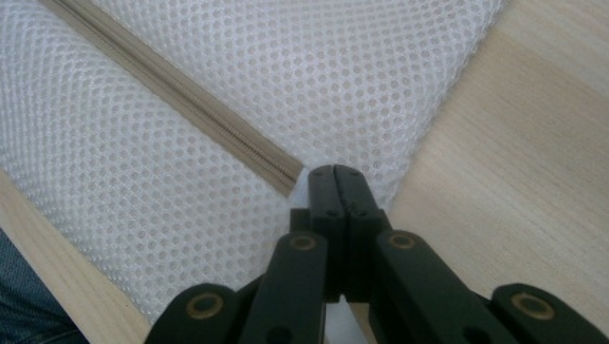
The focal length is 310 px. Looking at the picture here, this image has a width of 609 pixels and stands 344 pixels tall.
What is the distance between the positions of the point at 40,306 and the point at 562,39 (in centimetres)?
31.7

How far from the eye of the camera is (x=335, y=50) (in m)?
0.113

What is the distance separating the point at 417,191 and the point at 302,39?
0.070 metres

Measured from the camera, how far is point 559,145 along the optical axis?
105 millimetres

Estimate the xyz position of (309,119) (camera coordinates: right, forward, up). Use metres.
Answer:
(0.002, 0.097, 0.016)

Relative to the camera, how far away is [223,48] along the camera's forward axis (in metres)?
0.106

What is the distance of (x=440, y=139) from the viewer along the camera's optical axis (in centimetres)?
10.9

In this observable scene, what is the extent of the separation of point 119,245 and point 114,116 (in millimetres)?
43

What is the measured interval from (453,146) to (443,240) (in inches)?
1.29

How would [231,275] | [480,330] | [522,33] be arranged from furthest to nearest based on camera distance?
1. [522,33]
2. [231,275]
3. [480,330]

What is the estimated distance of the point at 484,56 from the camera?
0.369 feet

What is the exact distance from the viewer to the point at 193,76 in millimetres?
108

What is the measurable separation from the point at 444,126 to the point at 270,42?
0.069 metres

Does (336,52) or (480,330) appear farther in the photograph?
(336,52)

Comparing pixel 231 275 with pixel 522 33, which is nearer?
pixel 231 275

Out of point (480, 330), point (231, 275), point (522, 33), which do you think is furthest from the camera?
point (522, 33)

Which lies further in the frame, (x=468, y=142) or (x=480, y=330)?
(x=468, y=142)

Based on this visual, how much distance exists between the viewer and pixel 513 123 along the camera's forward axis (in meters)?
0.108

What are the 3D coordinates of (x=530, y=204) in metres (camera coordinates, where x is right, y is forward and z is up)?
(0.076, 0.104, -0.011)

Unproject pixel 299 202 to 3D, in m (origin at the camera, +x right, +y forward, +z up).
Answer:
(-0.001, 0.094, -0.009)

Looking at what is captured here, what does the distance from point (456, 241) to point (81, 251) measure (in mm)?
142

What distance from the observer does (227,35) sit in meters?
0.121

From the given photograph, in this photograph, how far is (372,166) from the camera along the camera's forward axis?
9.3 cm
